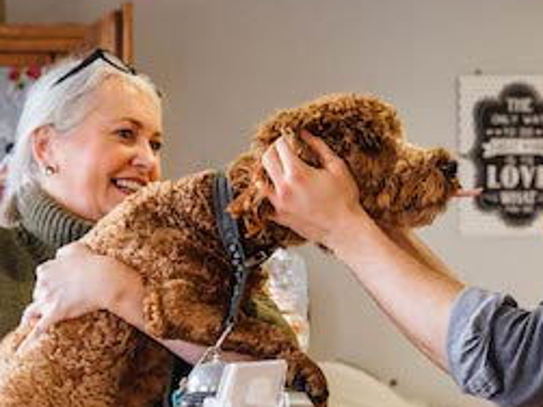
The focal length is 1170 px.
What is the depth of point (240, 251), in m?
1.470
